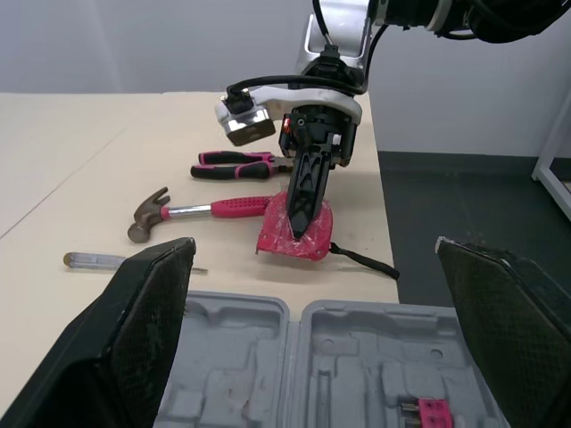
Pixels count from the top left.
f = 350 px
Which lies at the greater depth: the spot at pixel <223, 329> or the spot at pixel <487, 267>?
the spot at pixel <223, 329>

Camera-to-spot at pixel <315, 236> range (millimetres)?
roughly 284 millimetres

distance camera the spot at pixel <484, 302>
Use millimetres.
roughly 78 millimetres

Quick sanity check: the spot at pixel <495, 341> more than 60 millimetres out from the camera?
yes

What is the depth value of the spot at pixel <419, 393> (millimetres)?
roughly 198 millimetres

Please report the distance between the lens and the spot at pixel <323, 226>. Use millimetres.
roughly 291 millimetres

